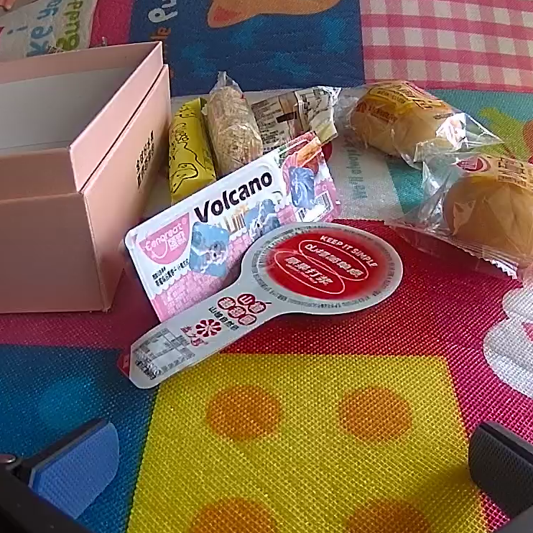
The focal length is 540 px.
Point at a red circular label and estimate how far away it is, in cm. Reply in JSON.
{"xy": [320, 263], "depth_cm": 20.7}
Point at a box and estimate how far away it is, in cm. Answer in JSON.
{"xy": [8, 178], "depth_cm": 16.5}
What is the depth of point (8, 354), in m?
0.184
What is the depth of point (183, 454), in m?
0.153
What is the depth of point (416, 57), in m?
0.405
